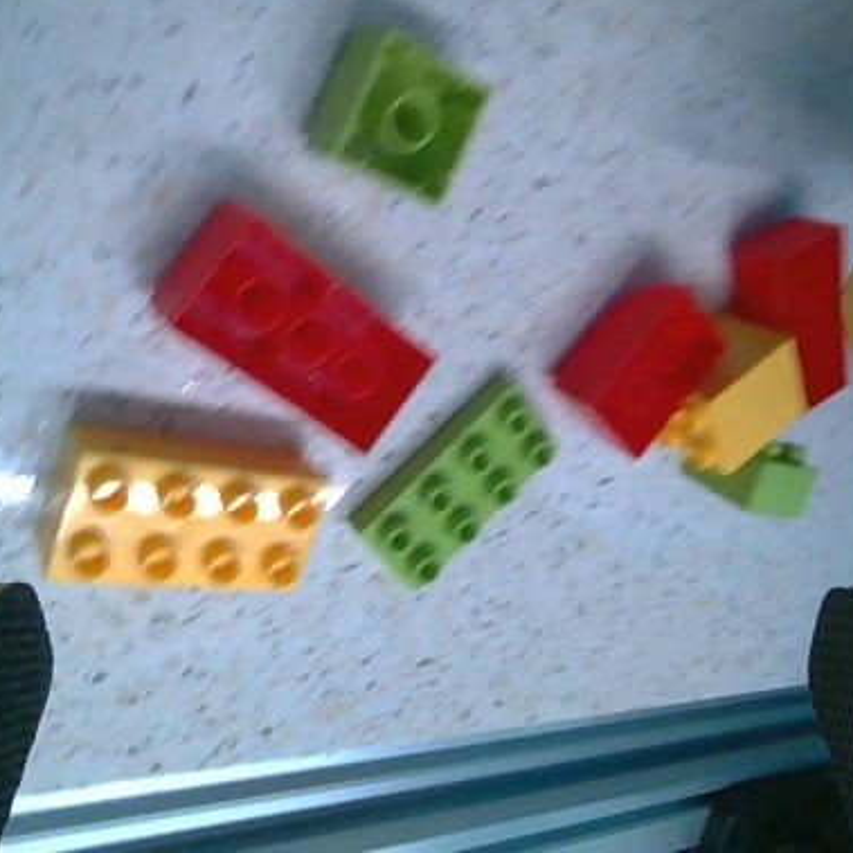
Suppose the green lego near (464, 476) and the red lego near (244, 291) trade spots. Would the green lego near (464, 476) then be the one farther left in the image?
yes

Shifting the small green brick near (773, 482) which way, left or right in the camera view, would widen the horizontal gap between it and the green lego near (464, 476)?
right

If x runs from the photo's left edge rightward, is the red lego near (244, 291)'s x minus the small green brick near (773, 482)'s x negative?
yes

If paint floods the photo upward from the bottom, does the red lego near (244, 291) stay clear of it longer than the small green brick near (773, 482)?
yes

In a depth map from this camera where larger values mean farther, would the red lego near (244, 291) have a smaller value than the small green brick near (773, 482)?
yes

